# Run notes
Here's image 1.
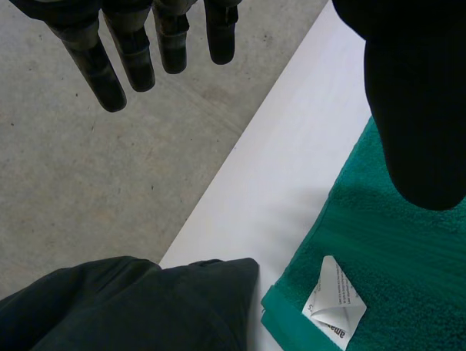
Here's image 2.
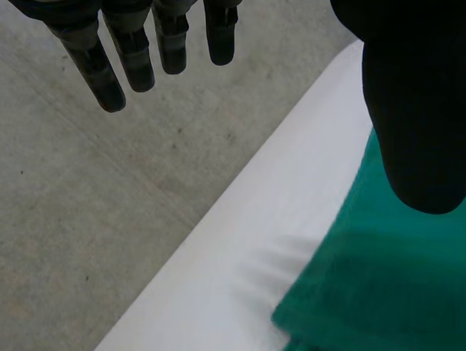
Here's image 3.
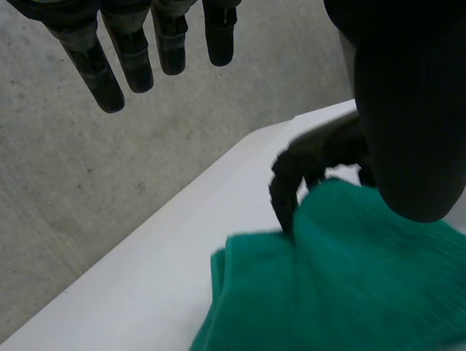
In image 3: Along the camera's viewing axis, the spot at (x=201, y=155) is 860 mm out.
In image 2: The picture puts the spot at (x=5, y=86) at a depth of 544 mm.
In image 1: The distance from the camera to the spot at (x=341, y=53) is 447 mm.
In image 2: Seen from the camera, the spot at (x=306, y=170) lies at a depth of 425 mm.
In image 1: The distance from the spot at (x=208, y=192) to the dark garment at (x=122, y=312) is 439 mm.
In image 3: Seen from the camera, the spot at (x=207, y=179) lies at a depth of 768 mm.
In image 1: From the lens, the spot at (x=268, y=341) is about 235 mm away.
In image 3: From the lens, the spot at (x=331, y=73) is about 1472 mm away.
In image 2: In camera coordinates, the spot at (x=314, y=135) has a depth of 502 mm.
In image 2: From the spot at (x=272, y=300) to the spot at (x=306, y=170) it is 206 mm.
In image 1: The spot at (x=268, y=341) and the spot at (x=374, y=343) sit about 91 mm from each other.
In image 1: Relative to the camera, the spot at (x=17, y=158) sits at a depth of 546 mm.
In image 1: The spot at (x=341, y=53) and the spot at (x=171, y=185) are 403 mm apart.
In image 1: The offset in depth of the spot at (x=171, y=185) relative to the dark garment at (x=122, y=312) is 446 mm.
